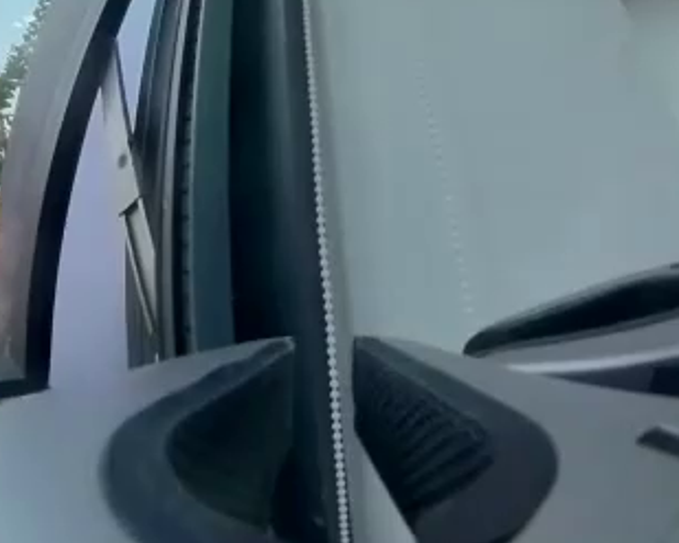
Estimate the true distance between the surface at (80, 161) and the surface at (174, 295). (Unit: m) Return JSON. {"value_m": 0.207}
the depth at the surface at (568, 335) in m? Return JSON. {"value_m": 0.098}
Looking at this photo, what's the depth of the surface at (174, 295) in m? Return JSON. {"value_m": 0.164}
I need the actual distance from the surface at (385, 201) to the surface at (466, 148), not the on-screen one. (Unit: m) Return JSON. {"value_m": 0.060}
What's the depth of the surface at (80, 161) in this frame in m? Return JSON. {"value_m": 0.246}
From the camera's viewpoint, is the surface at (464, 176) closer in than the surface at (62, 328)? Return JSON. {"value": true}
